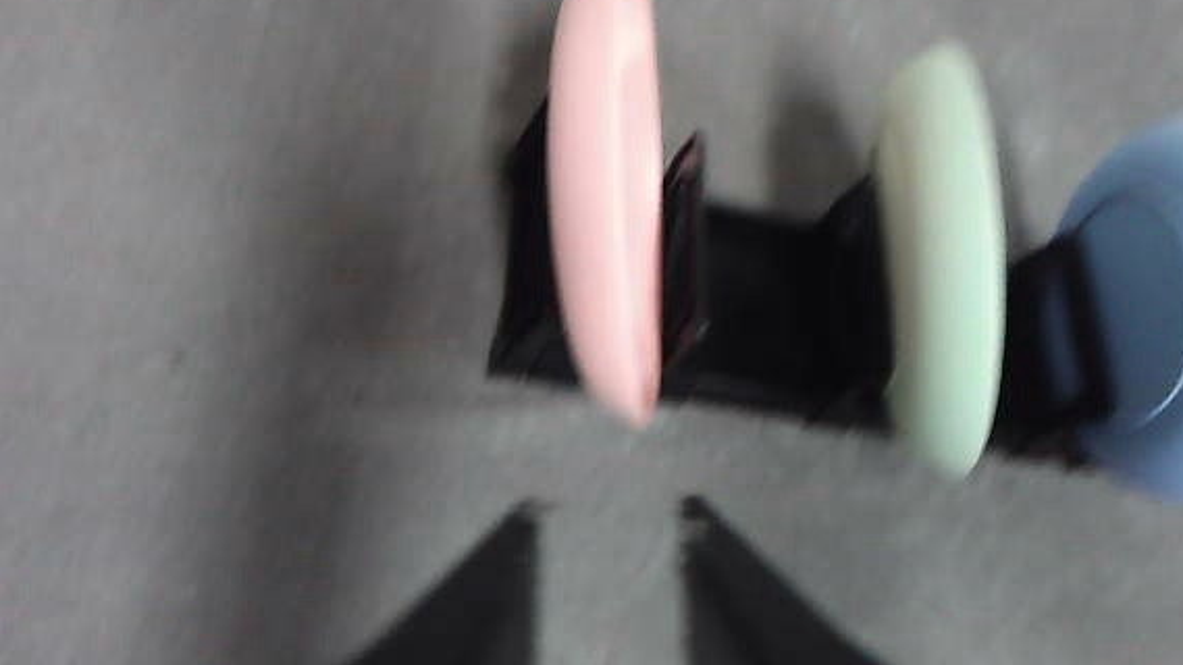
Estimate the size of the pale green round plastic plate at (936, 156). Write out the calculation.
Physical size: about 18.0 cm
Edge pixels: (930, 51), (953, 474)
Size in pixels = sqrt((953 - 930)^2 + (474 - 51)^2) = 424 px
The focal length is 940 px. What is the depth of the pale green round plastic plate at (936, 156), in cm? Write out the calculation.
Depth = focal length * physical size / size in pixels = 940 * 18.0 / 424 = 39.9 cm
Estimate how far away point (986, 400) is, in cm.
36.5
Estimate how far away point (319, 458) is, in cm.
39.3
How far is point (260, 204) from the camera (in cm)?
42.3
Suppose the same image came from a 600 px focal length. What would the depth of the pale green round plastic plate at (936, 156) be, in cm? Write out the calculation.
Depth = focal length * physical size / size in pixels = 600 * 18.0 / 424 = 25.5 cm
